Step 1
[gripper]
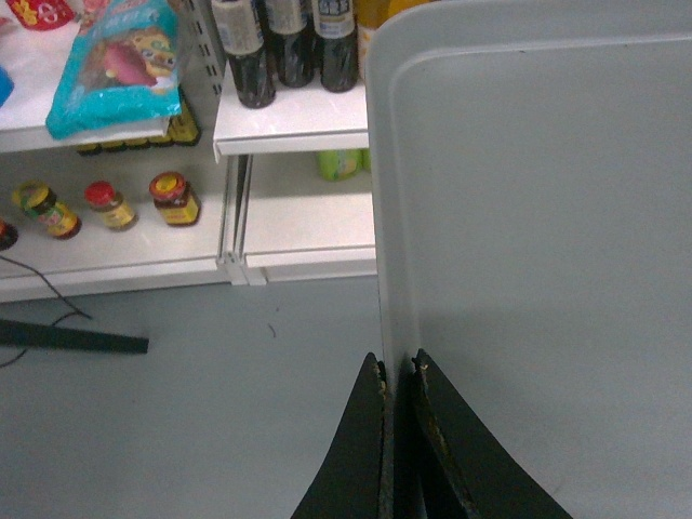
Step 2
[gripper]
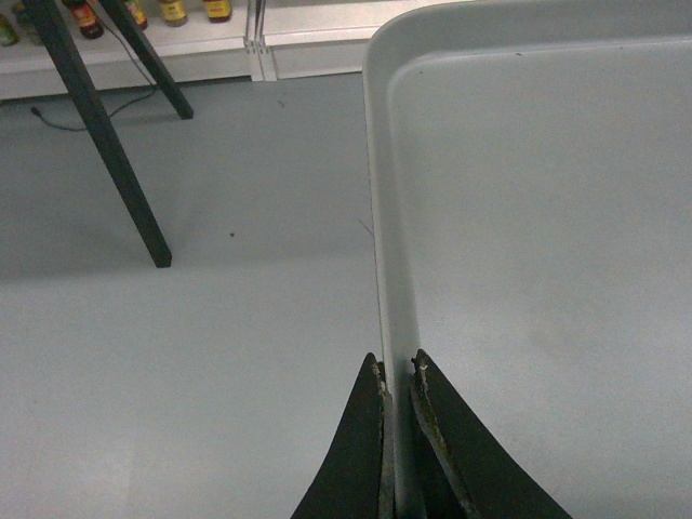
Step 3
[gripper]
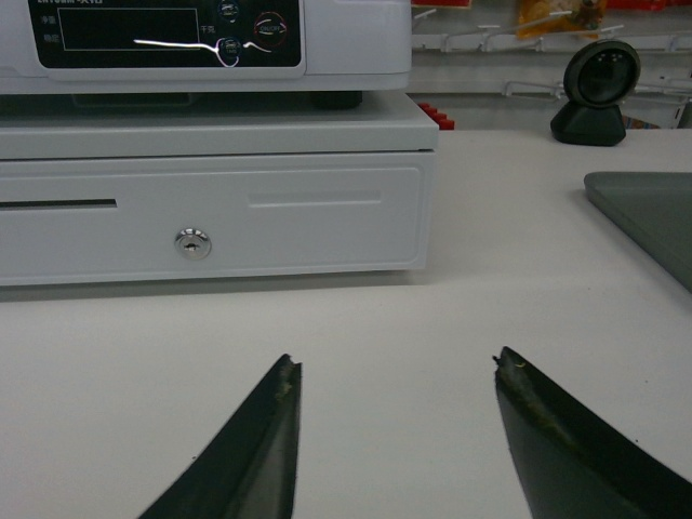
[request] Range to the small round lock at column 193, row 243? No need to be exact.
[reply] 27 cm.
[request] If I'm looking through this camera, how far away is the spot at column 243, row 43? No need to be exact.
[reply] 23 cm.
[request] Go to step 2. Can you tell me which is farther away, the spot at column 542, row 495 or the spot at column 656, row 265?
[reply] The spot at column 656, row 265.
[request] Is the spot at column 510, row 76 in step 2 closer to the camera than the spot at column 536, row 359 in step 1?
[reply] Nope.
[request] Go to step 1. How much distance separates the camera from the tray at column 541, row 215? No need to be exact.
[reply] 13 cm.
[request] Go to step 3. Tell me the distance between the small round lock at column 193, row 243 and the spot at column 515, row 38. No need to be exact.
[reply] 109 cm.
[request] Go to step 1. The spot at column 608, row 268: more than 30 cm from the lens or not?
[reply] Nope.
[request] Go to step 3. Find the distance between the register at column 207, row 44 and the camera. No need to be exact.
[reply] 23 cm.
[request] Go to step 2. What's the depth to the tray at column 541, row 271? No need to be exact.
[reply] 12 cm.
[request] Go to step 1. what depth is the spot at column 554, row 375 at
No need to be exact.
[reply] 10 cm.
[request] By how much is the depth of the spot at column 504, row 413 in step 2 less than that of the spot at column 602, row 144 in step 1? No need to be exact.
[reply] 4 cm.
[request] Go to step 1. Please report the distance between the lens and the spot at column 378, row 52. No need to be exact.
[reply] 15 cm.
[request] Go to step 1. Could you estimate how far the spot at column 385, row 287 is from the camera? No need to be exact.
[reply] 10 cm.
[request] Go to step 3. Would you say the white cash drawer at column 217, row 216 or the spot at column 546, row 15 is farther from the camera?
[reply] The spot at column 546, row 15.
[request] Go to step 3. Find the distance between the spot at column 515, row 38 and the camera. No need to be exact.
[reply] 107 cm.
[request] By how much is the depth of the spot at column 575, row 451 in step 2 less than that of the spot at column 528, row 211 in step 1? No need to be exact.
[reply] 3 cm.
